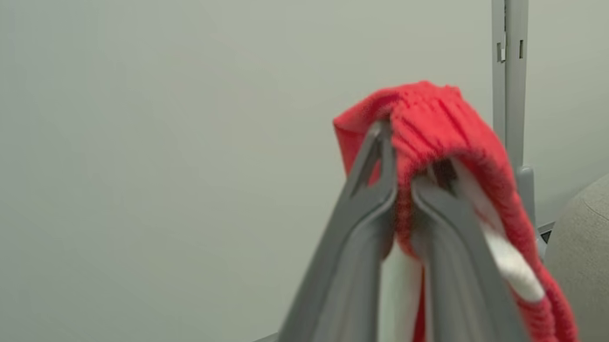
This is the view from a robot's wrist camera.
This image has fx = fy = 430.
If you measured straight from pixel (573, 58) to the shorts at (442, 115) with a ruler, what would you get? 83.1 cm
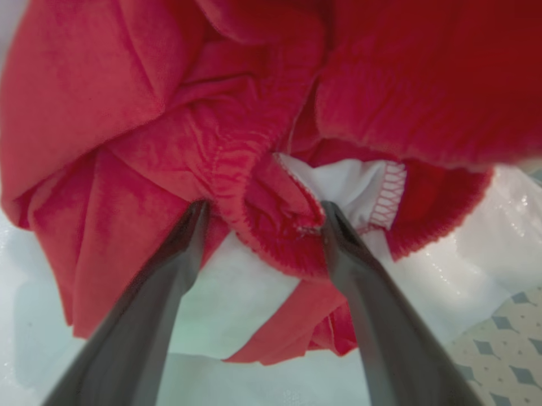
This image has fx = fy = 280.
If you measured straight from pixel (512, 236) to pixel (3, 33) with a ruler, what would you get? 19.6 cm
